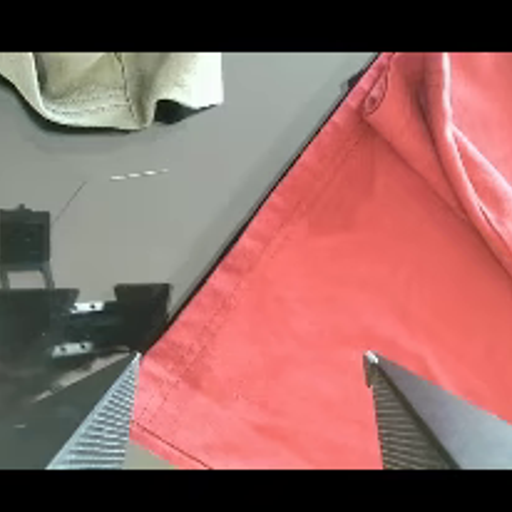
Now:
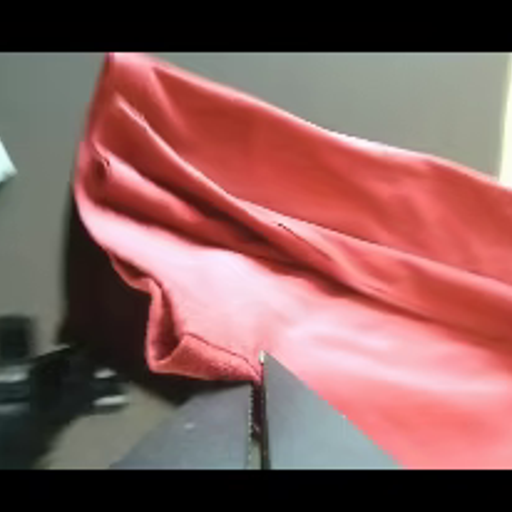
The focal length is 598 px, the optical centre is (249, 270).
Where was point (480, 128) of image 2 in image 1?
out of view
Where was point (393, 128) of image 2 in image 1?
out of view
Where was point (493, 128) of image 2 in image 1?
out of view
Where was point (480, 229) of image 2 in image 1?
out of view
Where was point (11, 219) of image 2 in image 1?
[175, 136]
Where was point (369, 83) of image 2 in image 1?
out of view
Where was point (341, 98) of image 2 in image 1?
out of view
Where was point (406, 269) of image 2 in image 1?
out of view
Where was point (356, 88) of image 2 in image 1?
out of view
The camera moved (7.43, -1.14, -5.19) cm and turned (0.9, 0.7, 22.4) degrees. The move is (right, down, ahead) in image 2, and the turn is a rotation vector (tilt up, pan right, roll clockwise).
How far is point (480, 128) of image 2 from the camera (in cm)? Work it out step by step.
In image 1: out of view, so can't triangulate
Depth ≈ 45.1 cm
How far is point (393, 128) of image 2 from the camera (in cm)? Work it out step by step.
In image 1: out of view, so can't triangulate
Depth ≈ 42.4 cm
